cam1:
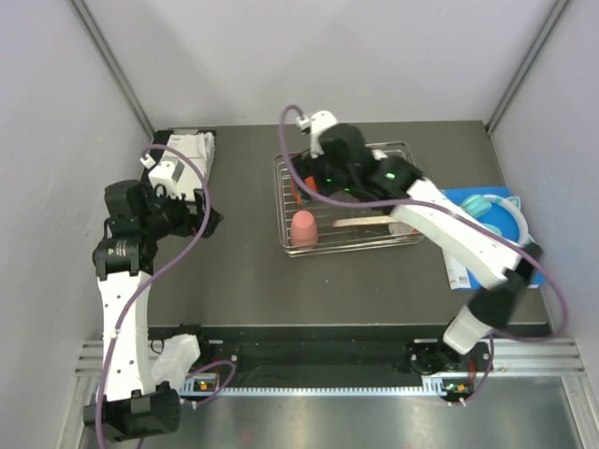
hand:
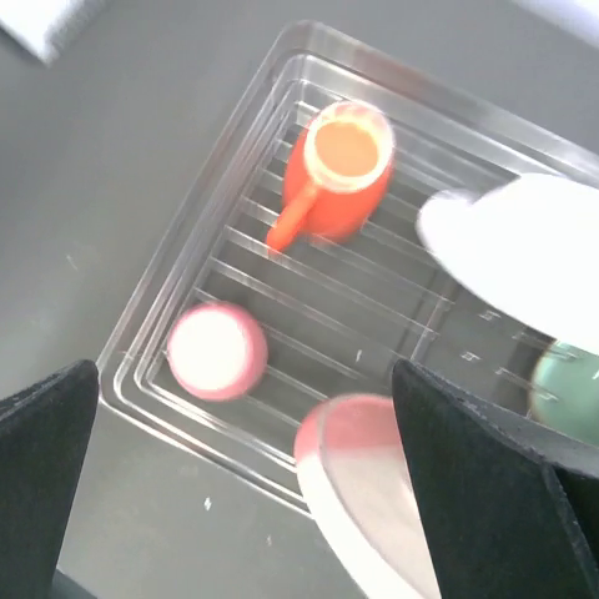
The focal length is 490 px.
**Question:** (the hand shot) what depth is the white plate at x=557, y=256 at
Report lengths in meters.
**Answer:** 0.296

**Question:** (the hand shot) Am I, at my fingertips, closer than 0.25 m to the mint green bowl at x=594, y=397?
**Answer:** No

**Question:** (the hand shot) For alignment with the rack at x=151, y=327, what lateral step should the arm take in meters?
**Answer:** 0.093 to the left

